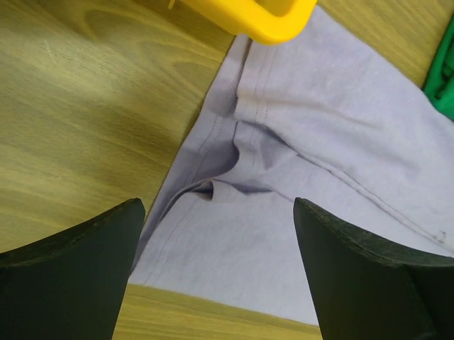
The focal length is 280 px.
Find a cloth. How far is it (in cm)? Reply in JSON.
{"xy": [309, 117], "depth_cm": 19.8}
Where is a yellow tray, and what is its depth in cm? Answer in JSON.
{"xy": [272, 21], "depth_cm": 13.4}
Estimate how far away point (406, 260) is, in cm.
6.6
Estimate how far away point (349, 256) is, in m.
0.08
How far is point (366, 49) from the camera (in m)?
0.22
